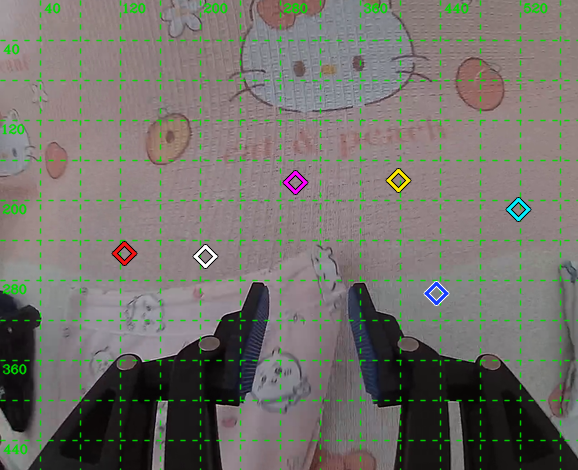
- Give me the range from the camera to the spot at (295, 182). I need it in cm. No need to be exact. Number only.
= 23
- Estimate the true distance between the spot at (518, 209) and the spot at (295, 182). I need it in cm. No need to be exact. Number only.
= 19
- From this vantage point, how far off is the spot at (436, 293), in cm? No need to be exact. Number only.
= 17
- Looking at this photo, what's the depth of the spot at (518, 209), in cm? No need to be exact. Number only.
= 17
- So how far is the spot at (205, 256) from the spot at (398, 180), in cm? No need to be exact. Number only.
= 17
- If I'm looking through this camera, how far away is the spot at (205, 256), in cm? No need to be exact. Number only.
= 22
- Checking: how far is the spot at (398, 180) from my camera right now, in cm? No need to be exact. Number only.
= 21
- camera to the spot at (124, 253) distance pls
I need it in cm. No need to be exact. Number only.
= 25
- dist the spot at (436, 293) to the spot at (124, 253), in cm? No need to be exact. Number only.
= 28
